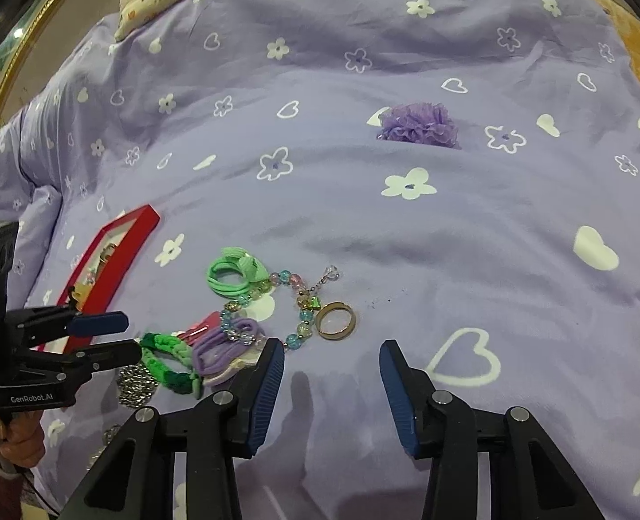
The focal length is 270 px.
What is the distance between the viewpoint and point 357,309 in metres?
0.15

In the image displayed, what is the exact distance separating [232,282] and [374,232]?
4.32 inches

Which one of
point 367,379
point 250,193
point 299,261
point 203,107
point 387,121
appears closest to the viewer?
point 367,379

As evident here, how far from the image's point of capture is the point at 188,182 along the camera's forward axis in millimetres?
337

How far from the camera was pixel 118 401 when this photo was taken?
0.525ft

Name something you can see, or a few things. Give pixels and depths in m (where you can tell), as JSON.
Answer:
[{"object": "gold ring", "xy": [335, 321]}, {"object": "beaded bracelet", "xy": [297, 307]}, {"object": "purple scrunchie", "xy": [419, 123], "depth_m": 0.213}]

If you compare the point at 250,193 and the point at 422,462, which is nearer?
the point at 422,462

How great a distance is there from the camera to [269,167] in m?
0.28

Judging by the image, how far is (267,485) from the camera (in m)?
0.09

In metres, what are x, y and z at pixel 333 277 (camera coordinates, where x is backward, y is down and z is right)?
(-0.173, 0.011, 0.008)

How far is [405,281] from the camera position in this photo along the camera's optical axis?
0.15m

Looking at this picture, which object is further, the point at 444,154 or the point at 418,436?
the point at 444,154

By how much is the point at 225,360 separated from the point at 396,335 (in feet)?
0.32

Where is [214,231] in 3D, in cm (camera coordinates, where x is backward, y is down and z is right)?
(-25.0, -2.8, -10.2)

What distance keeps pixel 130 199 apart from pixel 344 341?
49.8 centimetres

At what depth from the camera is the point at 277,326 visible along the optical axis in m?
0.16

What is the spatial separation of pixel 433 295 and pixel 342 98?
30.7 centimetres

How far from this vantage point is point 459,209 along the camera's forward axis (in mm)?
168
